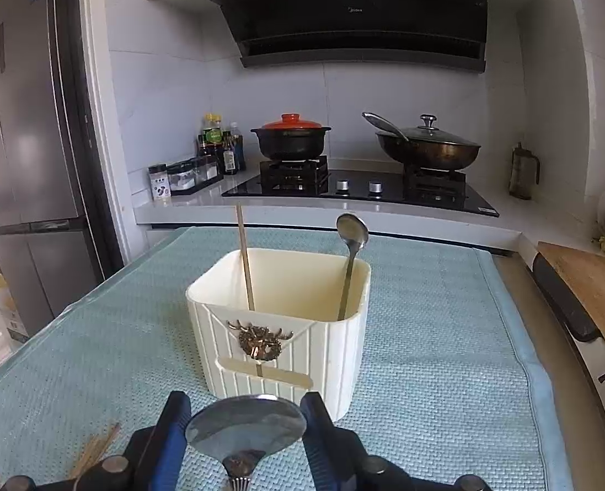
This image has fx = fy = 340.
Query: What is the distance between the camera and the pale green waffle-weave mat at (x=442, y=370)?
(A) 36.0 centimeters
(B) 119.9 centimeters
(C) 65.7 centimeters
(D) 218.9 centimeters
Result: A
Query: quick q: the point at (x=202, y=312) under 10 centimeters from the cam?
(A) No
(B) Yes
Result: A
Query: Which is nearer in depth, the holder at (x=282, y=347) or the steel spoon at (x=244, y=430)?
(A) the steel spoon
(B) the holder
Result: A
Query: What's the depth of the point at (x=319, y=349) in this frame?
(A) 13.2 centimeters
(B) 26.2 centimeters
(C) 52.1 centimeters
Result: B
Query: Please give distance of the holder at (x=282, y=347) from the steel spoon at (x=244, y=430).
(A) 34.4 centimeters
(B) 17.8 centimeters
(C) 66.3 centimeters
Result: B
